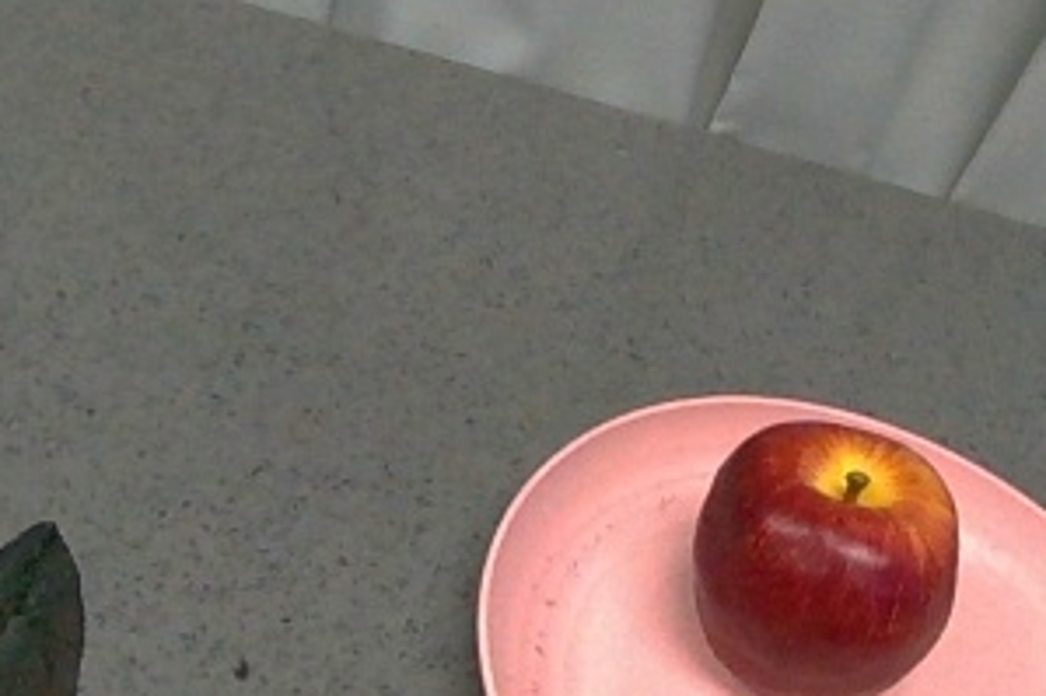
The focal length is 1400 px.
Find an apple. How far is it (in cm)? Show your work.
Location: (827, 522)
Edge pixels: (694, 563), (956, 563)
Size in pixels = 956 - 694 = 262 px
Actual size ≈ 7.2 cm
Depth = focal length · actual size / size in pixels = 1400 · 7.2 / 262 = 38.5 cm
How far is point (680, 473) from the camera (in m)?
0.476
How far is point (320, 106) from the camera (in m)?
0.643
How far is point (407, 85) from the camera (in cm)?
67.4
